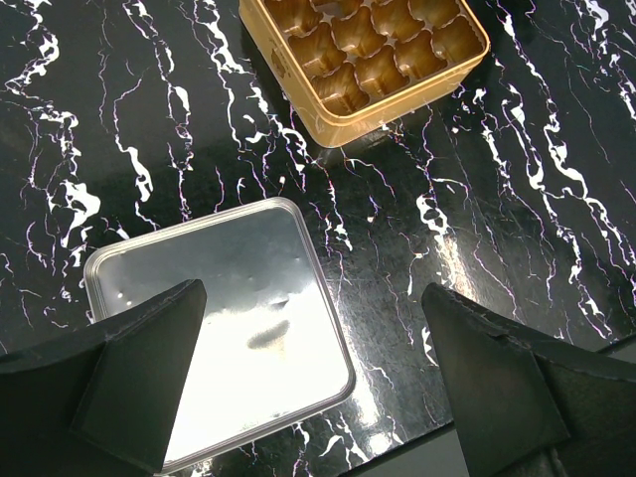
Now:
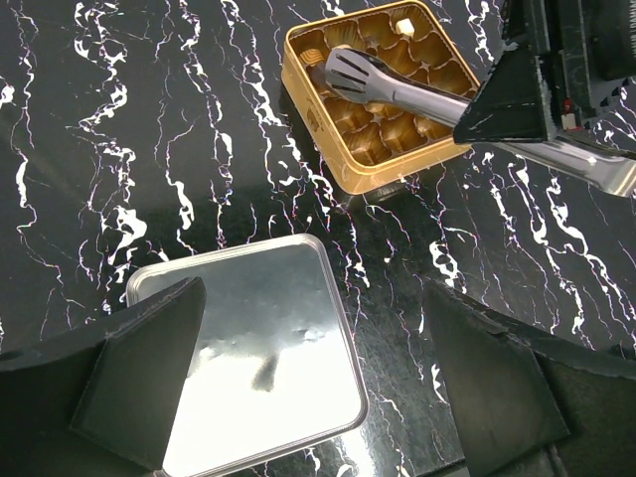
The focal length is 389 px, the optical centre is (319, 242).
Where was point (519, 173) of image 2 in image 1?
[514, 111]
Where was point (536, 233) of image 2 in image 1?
[532, 177]
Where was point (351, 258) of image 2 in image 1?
[331, 220]
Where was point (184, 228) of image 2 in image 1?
[143, 200]
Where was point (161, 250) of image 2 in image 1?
[119, 227]
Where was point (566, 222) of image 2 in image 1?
[565, 163]
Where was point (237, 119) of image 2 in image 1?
[191, 69]
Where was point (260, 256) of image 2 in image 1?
[231, 226]
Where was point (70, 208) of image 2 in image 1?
[9, 187]
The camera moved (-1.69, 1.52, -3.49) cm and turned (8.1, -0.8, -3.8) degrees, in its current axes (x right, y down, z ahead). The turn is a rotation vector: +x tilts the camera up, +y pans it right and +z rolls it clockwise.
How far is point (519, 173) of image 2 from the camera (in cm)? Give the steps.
Same point in image 1: (514, 111)
Lens distortion: small
Corrected for the turn = (514, 111) rotated by (-8.1, 0.8, 3.8) degrees = (520, 182)
Shift in y = 182 - 173 = 9 px, too small to triangulate
Estimated depth ≈ 46.2 cm
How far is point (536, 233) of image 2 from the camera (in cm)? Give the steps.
Same point in image 1: (532, 177)
Lens distortion: small
Corrected for the turn = (532, 177) rotated by (-8.1, 0.8, 3.8) degrees = (539, 247)
Shift in y = 247 - 233 = 14 px
Pixels from centre = 247 - 242 = 5 px
Depth = (focal length × move down - pixels from centre × move ahead) / shift = (389 × 1.52 - 5 × (-3.49)) / 14 = (591.28 - (-17.45)) / 14 = 608.73 / 14 = 43.5 cm
